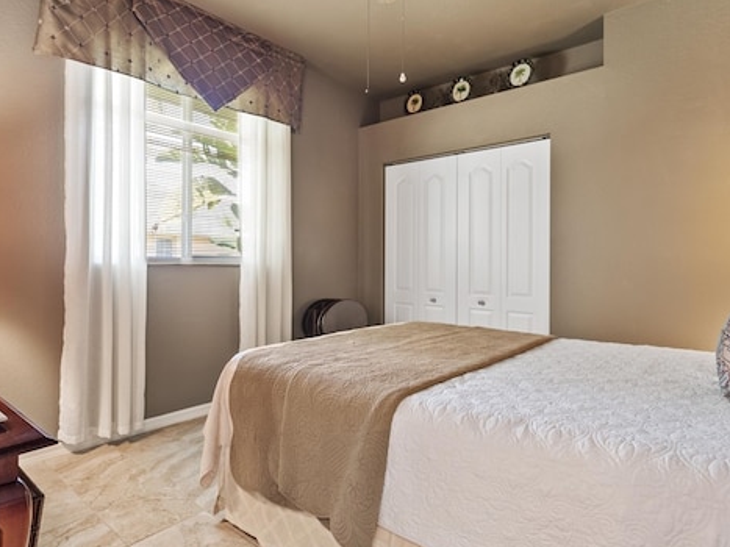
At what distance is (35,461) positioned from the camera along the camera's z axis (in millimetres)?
2297

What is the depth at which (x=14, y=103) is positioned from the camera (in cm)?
223

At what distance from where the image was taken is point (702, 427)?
1.14m

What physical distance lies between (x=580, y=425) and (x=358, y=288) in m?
3.43

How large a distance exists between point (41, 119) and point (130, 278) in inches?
39.3

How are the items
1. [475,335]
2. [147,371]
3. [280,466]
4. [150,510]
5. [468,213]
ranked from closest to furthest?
[280,466], [150,510], [475,335], [147,371], [468,213]

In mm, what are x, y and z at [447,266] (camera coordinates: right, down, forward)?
(692, -62, 3878)

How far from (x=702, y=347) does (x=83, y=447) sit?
3.75m

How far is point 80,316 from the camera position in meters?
2.42

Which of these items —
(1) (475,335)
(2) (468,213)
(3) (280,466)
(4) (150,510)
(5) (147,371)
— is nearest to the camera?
(3) (280,466)

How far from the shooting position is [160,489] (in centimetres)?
210

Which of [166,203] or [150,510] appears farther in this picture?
[166,203]

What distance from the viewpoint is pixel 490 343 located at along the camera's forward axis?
2201 mm

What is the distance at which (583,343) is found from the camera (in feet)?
7.48

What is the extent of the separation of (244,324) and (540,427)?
8.46ft

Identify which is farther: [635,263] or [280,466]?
[635,263]

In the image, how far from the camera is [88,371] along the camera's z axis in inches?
98.8

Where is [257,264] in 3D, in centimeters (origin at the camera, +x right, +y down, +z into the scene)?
(-84, -7, 338)

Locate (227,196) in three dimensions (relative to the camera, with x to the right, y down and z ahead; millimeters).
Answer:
(-1049, -586, 3315)

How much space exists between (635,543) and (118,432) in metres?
2.65

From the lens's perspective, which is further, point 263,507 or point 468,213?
point 468,213

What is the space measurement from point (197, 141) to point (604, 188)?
113 inches

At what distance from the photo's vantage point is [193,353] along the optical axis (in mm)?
3121
